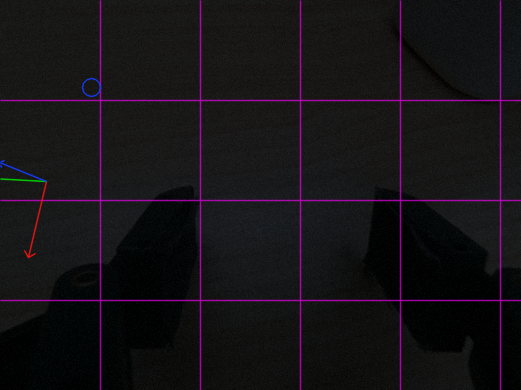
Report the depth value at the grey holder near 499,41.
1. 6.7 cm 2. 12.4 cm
2. 12.4 cm
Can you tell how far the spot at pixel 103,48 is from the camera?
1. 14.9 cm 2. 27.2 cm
1. 14.9 cm
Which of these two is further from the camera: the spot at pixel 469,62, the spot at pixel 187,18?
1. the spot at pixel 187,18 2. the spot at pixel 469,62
1. the spot at pixel 187,18
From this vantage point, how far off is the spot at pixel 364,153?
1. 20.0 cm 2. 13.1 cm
2. 13.1 cm
